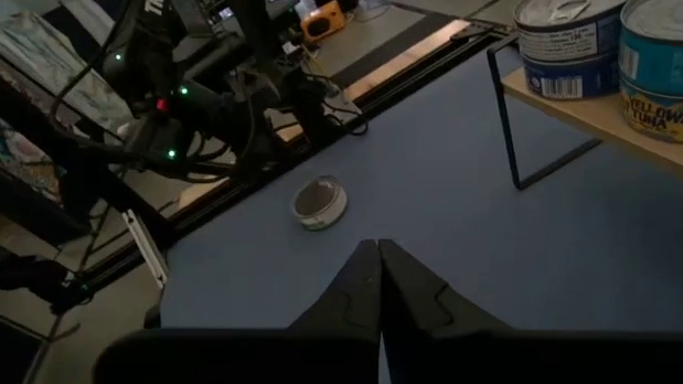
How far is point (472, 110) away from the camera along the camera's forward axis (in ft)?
1.824

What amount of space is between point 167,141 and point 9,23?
4.649 meters

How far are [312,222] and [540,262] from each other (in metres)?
0.291

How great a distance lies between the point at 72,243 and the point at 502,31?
3.561 m

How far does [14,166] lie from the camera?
275.9cm

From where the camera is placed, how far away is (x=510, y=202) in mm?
414

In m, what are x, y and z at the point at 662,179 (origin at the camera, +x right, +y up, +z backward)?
(0.318, 0.013, -0.354)

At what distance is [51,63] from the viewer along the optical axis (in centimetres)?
367.1

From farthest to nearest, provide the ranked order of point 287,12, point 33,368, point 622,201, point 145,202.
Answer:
point 33,368
point 287,12
point 145,202
point 622,201

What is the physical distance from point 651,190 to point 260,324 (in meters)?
0.454

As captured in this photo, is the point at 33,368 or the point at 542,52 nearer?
the point at 542,52

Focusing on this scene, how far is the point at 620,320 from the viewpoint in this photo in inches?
11.49

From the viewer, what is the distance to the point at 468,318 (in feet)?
0.205

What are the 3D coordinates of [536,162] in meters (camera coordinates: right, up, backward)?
(0.237, 0.035, -0.435)

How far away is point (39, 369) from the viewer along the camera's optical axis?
6.811 feet

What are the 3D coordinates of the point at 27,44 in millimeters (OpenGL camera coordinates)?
(-3152, 1475, -3547)

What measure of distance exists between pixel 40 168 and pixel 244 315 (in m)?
3.419

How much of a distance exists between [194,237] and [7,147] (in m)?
3.166

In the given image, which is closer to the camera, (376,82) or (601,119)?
(601,119)

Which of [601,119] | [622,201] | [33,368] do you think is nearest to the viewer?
[601,119]

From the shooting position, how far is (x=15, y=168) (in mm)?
2761

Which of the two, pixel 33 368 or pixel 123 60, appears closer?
pixel 123 60

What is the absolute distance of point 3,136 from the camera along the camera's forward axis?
2.767 meters
